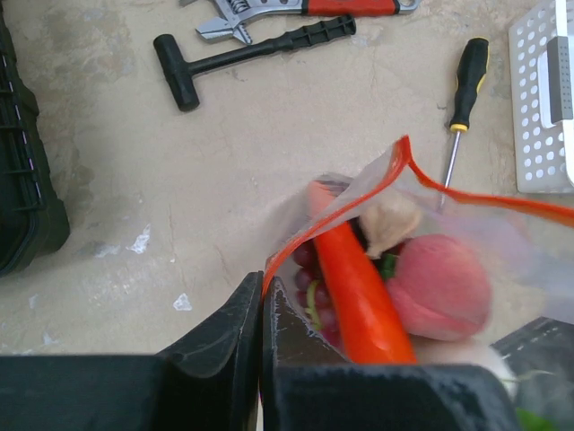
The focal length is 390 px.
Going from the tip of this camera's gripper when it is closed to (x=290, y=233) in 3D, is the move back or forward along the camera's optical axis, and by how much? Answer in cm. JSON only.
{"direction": "forward", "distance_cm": 24.2}

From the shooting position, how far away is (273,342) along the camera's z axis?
8.2 centimetres

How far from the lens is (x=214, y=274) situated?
1.232 feet

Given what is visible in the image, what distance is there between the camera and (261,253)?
38.4 centimetres

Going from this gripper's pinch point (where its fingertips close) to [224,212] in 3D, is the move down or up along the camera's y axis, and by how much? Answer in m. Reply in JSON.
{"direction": "up", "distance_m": 0.028}

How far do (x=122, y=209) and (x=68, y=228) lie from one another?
0.05 m

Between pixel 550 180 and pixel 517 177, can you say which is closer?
pixel 550 180

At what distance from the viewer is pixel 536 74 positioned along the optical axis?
398mm

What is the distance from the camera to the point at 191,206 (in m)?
0.38

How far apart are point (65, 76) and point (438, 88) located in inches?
15.22

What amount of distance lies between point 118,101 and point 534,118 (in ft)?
1.39

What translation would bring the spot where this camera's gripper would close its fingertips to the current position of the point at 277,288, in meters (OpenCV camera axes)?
(0.005, -0.002, -0.025)

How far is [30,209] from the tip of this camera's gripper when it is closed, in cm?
19.2

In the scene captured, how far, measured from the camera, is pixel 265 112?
1.302 feet

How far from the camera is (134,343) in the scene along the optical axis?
359 mm

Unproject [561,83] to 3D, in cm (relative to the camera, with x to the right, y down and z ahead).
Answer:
(25.6, -12.3, 35.9)

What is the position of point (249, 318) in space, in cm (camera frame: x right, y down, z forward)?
(-1.0, 2.6, 9.8)

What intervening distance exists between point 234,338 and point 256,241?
0.986ft

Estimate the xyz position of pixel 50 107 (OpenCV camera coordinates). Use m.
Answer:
(-0.226, -0.103, 0.365)

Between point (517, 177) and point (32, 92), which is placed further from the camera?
point (517, 177)

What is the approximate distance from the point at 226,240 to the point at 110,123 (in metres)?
0.16

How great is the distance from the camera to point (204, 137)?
1.263 feet

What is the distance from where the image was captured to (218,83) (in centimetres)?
39.1

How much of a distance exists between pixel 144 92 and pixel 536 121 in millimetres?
399

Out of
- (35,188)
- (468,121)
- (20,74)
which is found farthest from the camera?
(468,121)

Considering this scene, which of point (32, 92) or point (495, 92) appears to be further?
point (495, 92)

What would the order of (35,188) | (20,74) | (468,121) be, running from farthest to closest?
(468,121) → (20,74) → (35,188)
